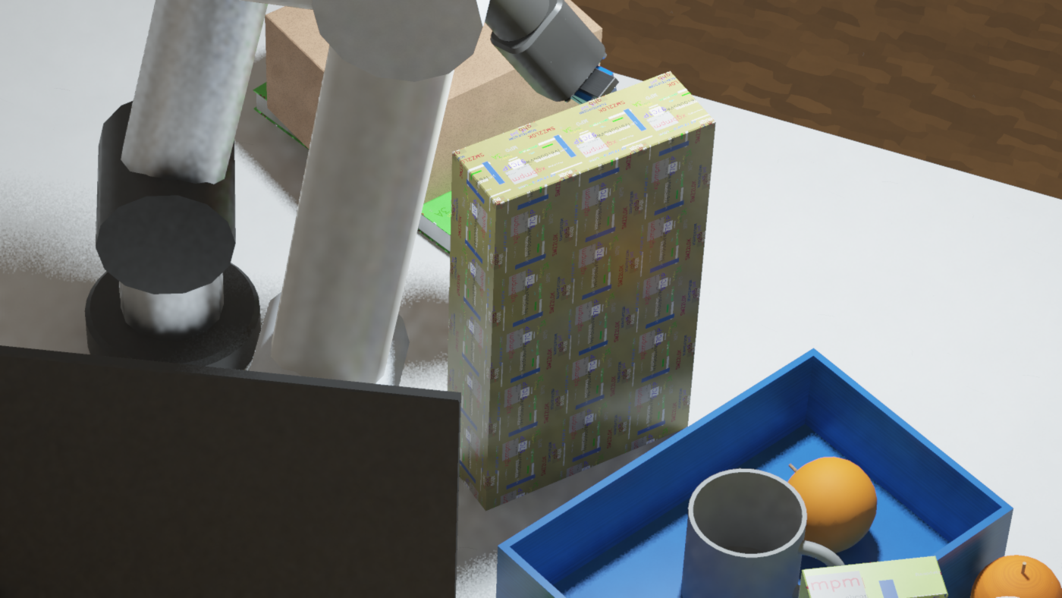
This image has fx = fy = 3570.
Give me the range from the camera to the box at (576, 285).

roughly 2.44 metres

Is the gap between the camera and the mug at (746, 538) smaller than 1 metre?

nope

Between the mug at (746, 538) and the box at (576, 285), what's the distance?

roughly 0.23 metres

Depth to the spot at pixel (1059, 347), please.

roughly 2.69 metres

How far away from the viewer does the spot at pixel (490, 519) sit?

roughly 2.55 metres

